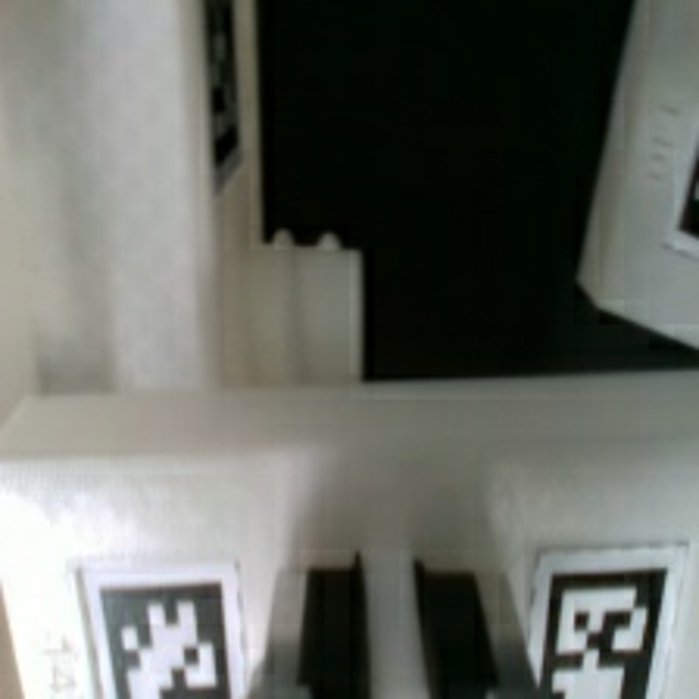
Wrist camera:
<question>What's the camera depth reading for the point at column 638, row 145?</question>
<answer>11 centimeters</answer>
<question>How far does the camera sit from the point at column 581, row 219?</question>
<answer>13 centimeters</answer>
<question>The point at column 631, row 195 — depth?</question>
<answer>11 centimeters</answer>
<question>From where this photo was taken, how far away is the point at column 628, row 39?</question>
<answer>11 centimeters</answer>
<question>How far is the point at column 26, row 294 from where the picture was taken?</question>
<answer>13 centimeters</answer>
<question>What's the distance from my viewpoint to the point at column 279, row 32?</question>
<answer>12 centimeters</answer>
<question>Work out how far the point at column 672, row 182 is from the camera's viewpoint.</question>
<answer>11 centimeters</answer>
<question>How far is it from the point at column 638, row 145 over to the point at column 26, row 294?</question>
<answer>15 centimeters</answer>
